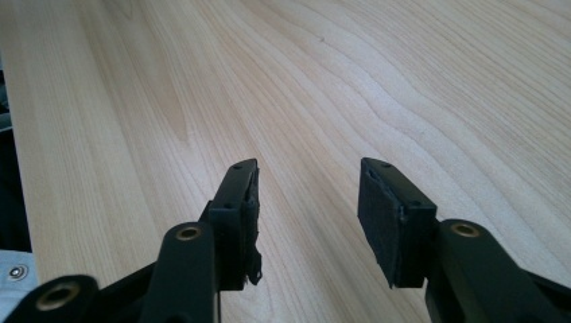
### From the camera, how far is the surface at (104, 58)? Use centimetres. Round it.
24 centimetres.

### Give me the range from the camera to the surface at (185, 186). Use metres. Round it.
0.18 metres.

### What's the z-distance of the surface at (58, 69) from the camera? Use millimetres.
247 millimetres.

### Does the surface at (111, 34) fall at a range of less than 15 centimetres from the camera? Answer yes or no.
No.

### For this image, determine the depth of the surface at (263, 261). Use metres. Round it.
0.15 metres.

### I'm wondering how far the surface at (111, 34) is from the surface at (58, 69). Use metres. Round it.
0.05 metres.

